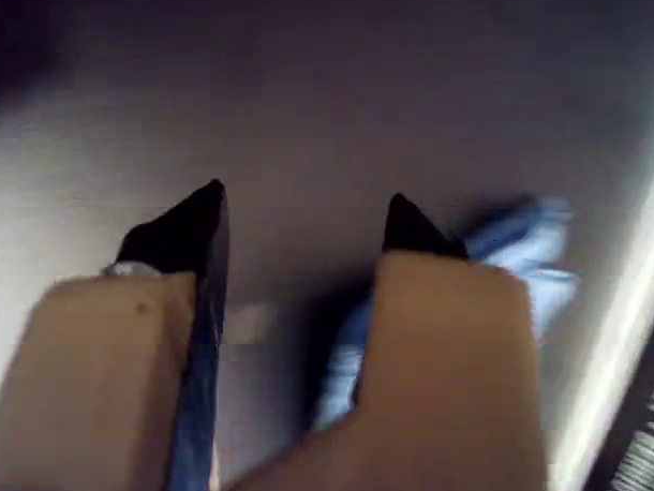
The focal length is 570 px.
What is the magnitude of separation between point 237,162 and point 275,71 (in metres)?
0.036

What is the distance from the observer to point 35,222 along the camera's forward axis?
0.599 feet

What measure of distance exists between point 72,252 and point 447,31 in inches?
6.97

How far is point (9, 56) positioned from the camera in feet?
0.512

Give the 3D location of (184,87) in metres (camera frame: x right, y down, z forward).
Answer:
(-0.047, -0.053, 0.186)

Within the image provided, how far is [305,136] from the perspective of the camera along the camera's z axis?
0.734ft

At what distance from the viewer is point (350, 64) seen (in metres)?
0.221

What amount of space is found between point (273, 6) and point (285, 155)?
0.055 meters

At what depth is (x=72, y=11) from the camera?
0.160m

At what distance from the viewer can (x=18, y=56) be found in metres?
0.157

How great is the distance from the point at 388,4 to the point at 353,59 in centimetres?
2.5

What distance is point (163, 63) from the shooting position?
17.9 cm

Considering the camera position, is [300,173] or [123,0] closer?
[123,0]

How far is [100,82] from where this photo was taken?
171 mm

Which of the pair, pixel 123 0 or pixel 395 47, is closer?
pixel 123 0

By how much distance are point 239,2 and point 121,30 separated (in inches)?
1.58

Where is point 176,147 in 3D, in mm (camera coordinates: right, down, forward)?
(-52, -34, 194)

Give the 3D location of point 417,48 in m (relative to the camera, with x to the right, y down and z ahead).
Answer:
(0.038, -0.083, 0.239)

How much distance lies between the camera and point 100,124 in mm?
177
